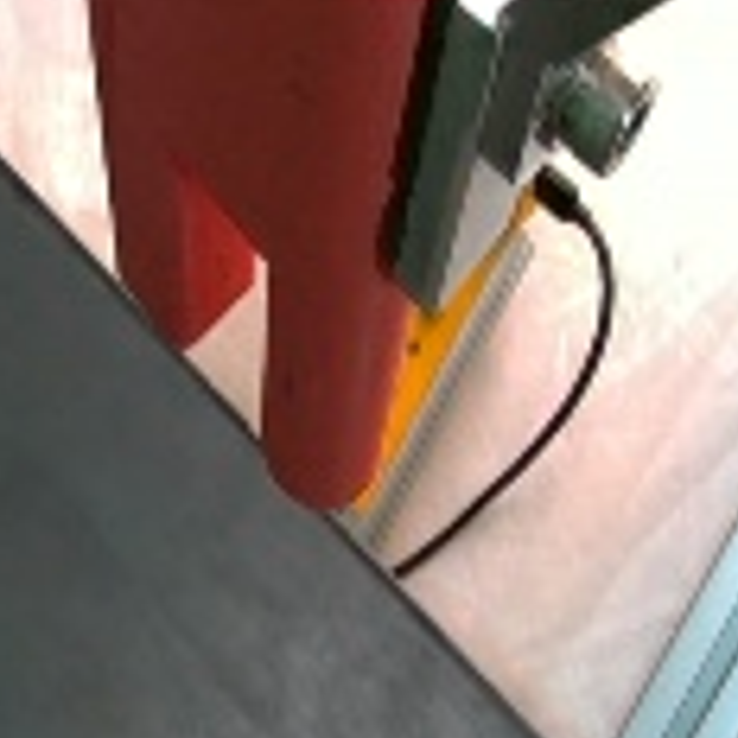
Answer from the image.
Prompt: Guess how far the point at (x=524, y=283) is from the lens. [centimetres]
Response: The point at (x=524, y=283) is at a depth of 55.8 cm.

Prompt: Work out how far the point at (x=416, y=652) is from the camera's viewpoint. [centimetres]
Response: The range from the camera to the point at (x=416, y=652) is 44.7 cm.

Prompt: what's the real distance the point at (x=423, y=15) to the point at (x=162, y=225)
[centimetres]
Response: Taking depth into account, the point at (x=423, y=15) and the point at (x=162, y=225) are 7.2 cm apart.

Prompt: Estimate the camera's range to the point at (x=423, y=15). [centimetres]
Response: The camera depth at the point at (x=423, y=15) is 10.2 cm.

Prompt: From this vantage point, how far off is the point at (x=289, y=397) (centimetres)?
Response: Along the camera's viewing axis, the point at (x=289, y=397) is 15.5 cm out.

